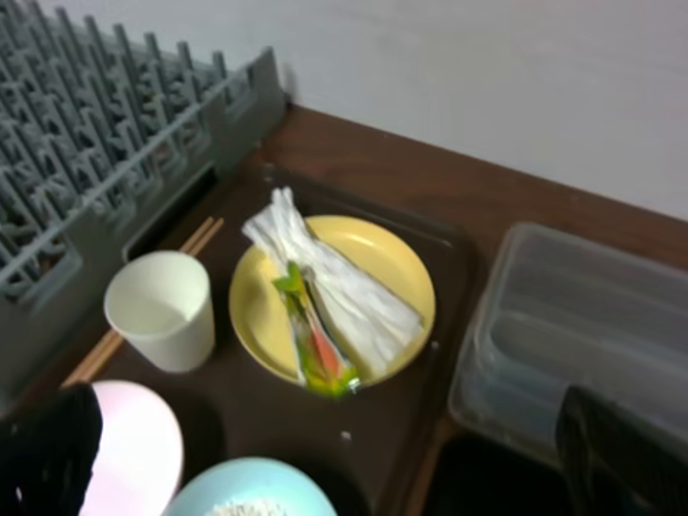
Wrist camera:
(1) Determine if the yellow plate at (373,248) is positioned left of the end effector. Answer yes or no.
Solution: No.
(2) Give me the side offset to the white cup, measured from the fingertips. Answer in a sentence.
Solution: The horizontal offset in the image from the tool tip to the white cup is 13.7 cm to the left.
(3) Teleop check — nudging the hand 10 cm forward, would it still be short of the white cup? Answer yes or no.
Solution: Yes.
